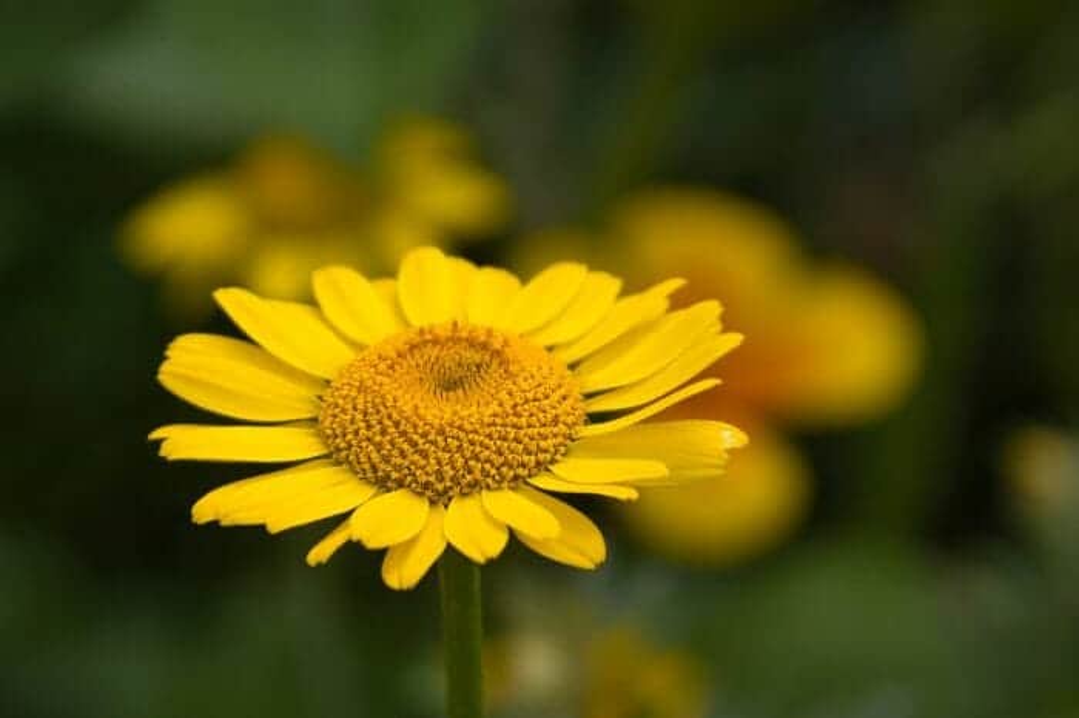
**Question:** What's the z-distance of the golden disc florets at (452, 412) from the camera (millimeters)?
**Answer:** It's about 175 millimeters away.

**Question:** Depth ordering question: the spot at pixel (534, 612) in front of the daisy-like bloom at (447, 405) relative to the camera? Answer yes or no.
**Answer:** No.

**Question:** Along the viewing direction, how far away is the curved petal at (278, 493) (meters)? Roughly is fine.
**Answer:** It's 0.16 meters away.

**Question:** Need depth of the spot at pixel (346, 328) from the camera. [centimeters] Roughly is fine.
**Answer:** I'd estimate 18 centimeters.

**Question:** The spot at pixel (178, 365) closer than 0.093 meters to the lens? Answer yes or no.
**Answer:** No.

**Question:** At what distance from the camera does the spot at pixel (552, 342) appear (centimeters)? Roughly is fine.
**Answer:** Somewhere near 18 centimeters.

